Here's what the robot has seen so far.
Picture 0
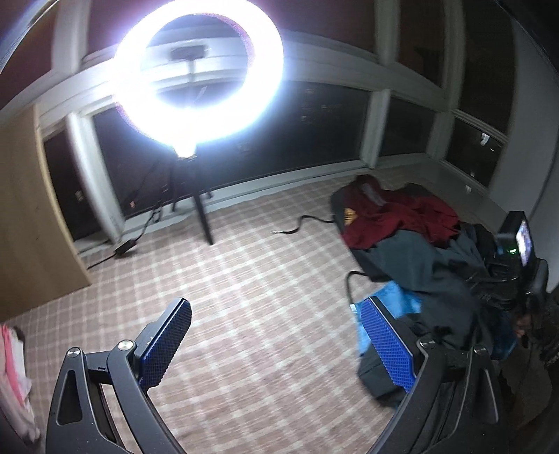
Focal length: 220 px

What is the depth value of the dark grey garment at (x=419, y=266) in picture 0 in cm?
33.2 cm
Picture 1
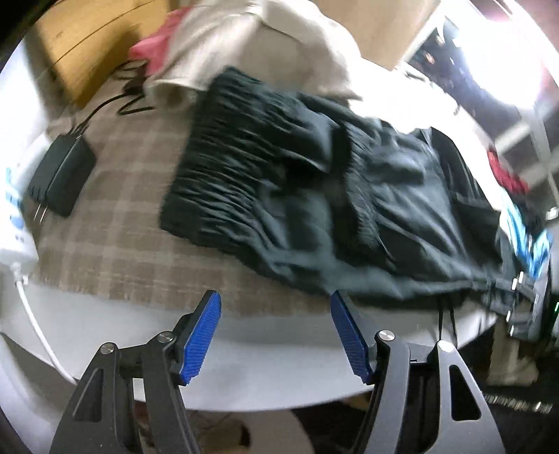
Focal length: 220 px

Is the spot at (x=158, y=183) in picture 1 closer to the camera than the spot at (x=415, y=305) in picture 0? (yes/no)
yes
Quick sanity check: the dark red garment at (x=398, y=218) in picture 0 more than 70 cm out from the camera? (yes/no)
no
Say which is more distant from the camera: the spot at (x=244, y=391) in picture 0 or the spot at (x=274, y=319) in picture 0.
the spot at (x=274, y=319) in picture 0
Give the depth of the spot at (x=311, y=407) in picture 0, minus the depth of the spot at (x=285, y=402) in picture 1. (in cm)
10.9 cm
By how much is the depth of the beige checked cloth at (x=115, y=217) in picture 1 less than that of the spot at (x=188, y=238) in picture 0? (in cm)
34.0 cm
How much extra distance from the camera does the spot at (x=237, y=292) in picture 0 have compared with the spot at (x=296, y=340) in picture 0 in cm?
6.2 cm
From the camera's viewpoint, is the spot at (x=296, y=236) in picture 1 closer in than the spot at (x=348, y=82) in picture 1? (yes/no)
yes
